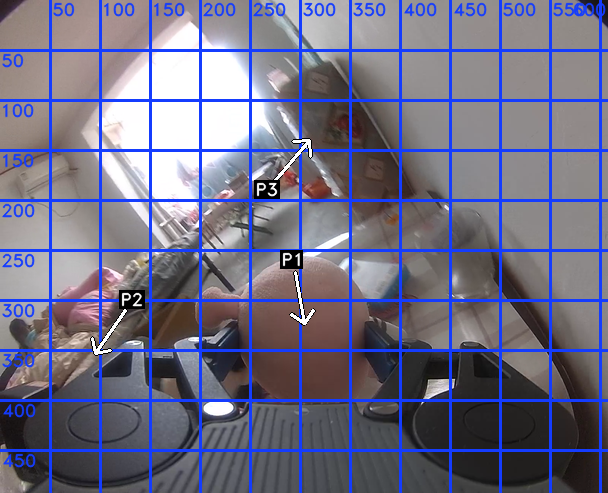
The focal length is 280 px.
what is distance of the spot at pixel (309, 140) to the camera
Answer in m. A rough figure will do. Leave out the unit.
0.75
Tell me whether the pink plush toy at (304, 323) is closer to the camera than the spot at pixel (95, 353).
Yes
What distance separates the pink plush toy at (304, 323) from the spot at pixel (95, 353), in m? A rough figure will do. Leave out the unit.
1.06
